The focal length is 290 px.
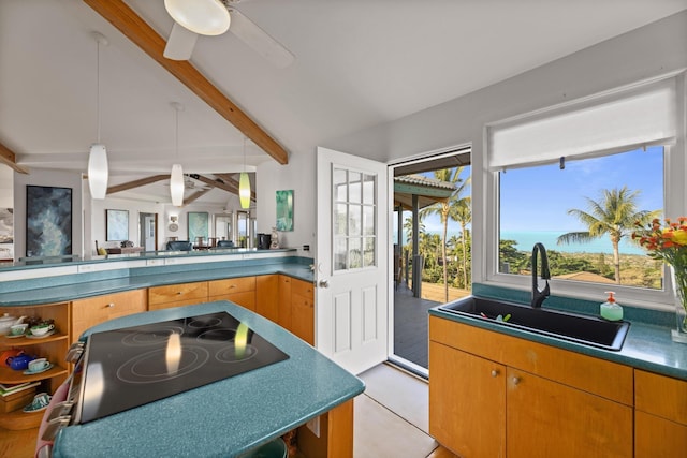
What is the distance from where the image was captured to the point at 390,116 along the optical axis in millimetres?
2691

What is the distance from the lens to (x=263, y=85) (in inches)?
116

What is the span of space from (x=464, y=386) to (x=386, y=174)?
1922 mm

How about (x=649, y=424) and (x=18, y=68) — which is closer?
(x=649, y=424)

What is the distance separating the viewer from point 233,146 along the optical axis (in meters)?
4.25

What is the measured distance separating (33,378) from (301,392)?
2.27 metres

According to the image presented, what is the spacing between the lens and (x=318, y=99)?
2.82 m

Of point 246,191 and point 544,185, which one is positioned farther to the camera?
point 246,191

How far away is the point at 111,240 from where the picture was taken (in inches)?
337

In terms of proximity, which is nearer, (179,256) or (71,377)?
(71,377)

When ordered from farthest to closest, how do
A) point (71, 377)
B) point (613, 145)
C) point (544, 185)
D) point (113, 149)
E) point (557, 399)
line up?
point (113, 149) > point (544, 185) > point (613, 145) > point (557, 399) > point (71, 377)

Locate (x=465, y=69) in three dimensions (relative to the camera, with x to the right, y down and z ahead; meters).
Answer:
(0.84, -1.11, 2.00)

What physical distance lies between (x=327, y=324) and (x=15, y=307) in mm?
2123

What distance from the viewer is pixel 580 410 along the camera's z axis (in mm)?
1217

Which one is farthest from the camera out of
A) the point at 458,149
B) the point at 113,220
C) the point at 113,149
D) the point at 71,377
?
the point at 113,220

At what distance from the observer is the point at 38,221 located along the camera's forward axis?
482 centimetres

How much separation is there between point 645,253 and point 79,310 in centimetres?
354

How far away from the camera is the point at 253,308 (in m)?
3.09

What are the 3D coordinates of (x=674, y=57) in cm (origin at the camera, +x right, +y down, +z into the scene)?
(162, -84, 141)

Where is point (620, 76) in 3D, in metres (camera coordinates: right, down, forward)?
(1.48, -0.81, 1.55)

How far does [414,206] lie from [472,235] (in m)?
3.32

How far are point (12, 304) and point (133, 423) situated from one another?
2006 mm

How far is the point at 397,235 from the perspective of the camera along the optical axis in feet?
22.3
